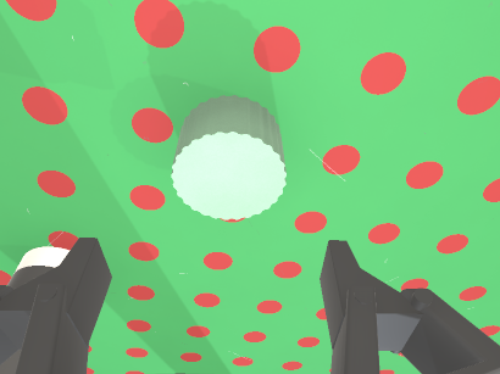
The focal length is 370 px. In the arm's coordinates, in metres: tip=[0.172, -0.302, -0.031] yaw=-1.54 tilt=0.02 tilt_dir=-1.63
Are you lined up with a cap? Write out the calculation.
Cap: pixel (229, 158)
Where the gripper would land: (222, 158)
Offset right in the picture: about 0.003 m
Offset up in the picture: about 0.000 m
Picture right, in the arm's axes = (cos(yaw), sin(yaw)) = (cos(-1.54), sin(-1.54)) = (0.031, -1.000)
Picture up, in the arm's axes = (-sin(yaw), cos(yaw)) = (1.000, 0.031)
Move = offset right * picture right + offset up * picture up = 0.003 * (0.031, -1.000) + 0.000 * (1.000, 0.031) = (0.000, -0.003) m
New position = tip + move = (0.172, -0.302) + (0.000, -0.003) = (0.172, -0.305) m
Distance to move = sqrt(0.000^2 + (-0.003)^2) = 0.003 m
Lined up (within 0.02 m)? 0.003 < 0.02, so yes
